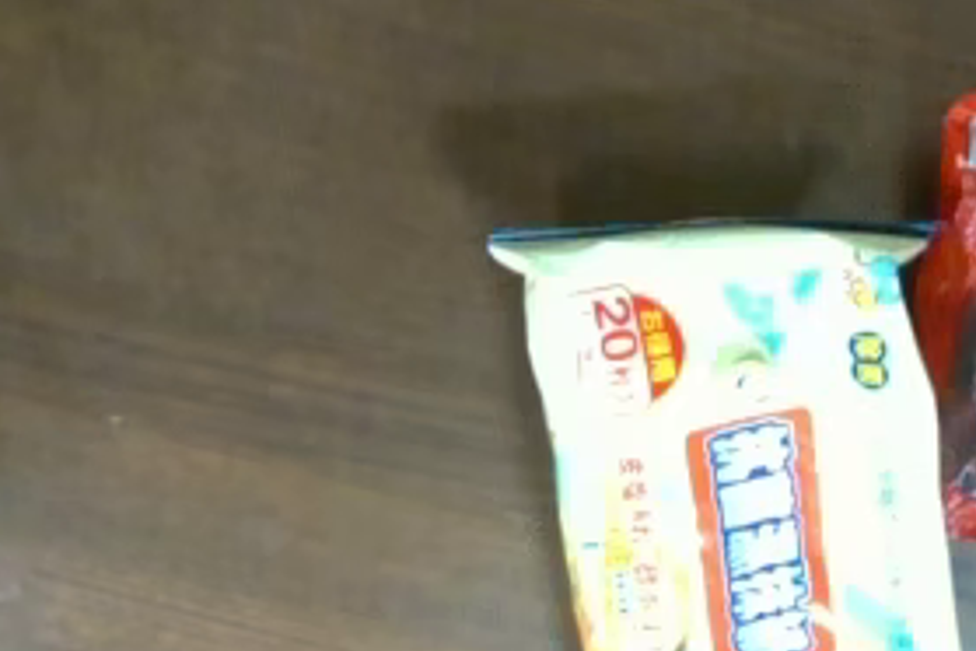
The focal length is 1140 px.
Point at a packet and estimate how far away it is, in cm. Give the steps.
Position in the image: (729, 376)
Endpoints: (565, 532), (934, 495)
Span in the image = √((934 - 565)² + (532 - 495)²) = 371 px
Real span ≈ 11.4 cm
Depth = focal length · real span / span in the image = 1140 · 11.4 / 371 = 35.0 cm
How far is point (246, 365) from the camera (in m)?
0.37
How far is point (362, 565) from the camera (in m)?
0.38
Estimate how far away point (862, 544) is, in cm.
35.1
